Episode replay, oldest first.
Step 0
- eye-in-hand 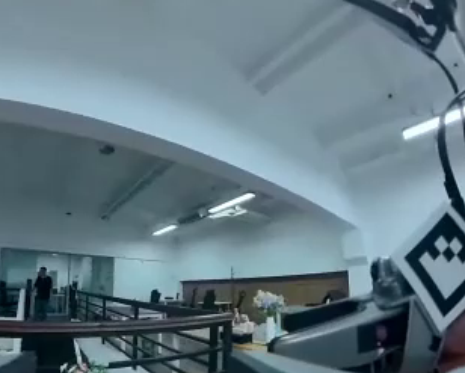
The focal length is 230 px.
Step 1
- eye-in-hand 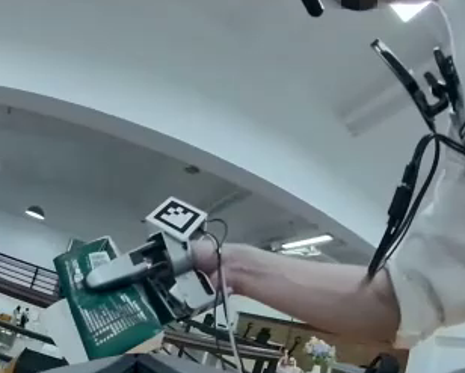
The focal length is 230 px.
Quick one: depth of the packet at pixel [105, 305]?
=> 0.2 m.
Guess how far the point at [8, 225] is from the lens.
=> 4.4 m.
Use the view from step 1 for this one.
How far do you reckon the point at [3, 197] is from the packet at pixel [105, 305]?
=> 7.6 m.
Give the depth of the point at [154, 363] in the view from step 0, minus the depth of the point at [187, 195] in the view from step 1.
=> -4.2 m.
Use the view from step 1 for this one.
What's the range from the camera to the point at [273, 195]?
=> 1.9 m.
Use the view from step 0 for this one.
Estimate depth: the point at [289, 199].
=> 2.8 m.
